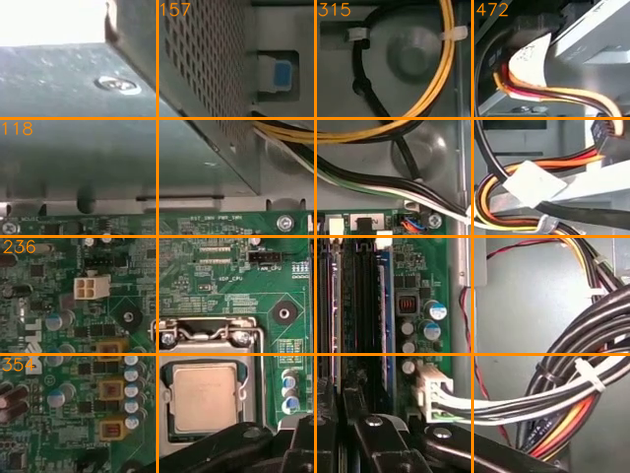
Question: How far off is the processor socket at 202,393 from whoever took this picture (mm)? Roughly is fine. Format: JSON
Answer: {"estimate_mm": 181}

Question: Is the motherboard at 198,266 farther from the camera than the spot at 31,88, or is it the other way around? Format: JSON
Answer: {"estimate": "motherboard at 198,266"}

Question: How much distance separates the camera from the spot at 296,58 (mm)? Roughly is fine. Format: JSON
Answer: {"estimate_mm": 201}

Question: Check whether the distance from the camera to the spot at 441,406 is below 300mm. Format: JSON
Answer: {"estimate": true}

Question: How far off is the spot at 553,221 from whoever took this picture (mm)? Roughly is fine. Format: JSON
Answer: {"estimate_mm": 158}

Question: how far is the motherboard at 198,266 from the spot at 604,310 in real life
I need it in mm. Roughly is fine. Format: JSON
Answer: {"estimate_mm": 168}

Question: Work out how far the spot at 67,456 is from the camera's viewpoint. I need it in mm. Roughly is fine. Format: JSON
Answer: {"estimate_mm": 185}

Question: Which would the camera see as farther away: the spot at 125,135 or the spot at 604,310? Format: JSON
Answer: {"estimate": "spot at 604,310"}

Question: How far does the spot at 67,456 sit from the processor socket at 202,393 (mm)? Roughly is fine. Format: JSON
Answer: {"estimate_mm": 73}

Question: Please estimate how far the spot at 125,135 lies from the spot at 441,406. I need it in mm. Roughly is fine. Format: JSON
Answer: {"estimate_mm": 153}

